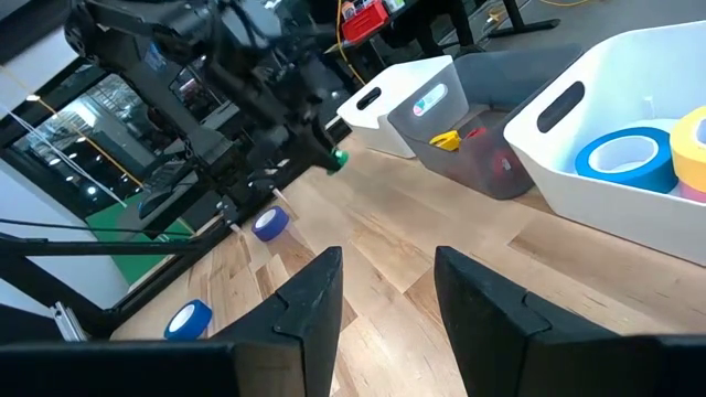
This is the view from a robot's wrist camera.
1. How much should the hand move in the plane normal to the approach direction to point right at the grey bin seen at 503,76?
Right 161 mm; up 44 mm
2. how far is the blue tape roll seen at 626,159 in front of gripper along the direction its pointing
160 mm
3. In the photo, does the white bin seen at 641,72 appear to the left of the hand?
No
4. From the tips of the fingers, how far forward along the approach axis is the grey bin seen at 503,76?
349 mm
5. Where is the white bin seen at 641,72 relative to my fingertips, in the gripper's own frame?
Right 214 mm; up 52 mm; forward 201 mm
